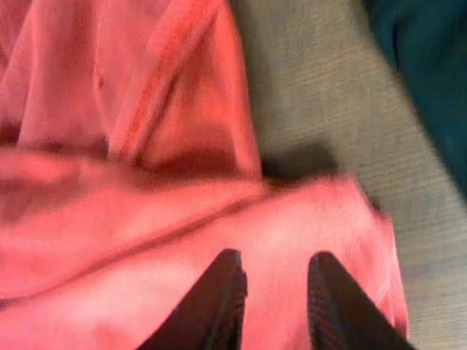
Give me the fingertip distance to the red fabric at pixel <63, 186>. approx 13.7 centimeters
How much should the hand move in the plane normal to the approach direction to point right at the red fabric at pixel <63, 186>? left 9.6 centimeters, then down 3.8 centimeters
